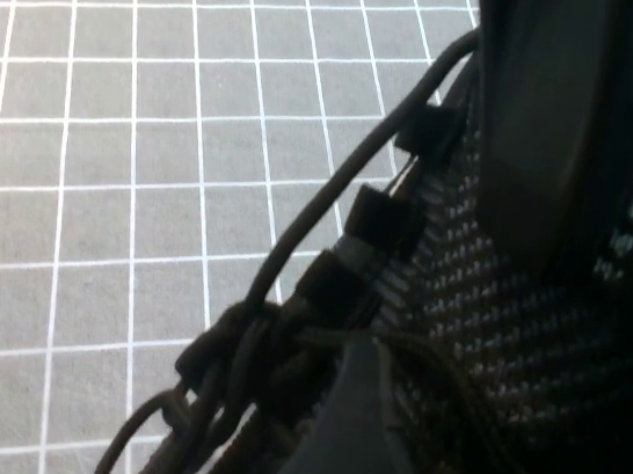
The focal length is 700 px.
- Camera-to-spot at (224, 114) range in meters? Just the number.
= 0.436
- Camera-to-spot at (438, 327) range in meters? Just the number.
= 0.120
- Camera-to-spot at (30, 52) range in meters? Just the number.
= 0.443
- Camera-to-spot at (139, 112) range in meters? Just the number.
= 0.429
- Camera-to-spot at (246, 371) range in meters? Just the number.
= 0.126
